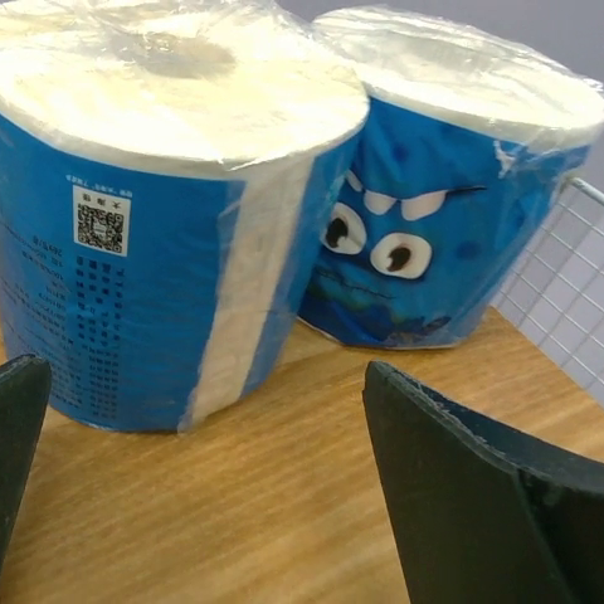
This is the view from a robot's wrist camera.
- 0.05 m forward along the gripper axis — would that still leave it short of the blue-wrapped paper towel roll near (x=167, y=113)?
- no
